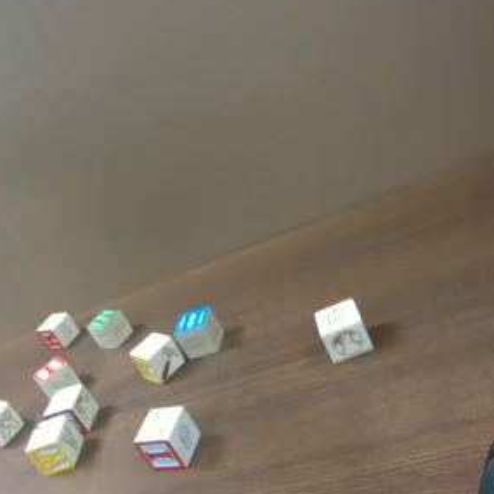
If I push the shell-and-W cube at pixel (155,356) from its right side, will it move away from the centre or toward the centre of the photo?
away from the centre

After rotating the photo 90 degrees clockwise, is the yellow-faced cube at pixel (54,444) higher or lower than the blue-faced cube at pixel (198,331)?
higher

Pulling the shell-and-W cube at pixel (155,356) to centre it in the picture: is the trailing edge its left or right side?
left

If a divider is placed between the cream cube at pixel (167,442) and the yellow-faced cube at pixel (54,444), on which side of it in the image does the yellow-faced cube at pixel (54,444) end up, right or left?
left

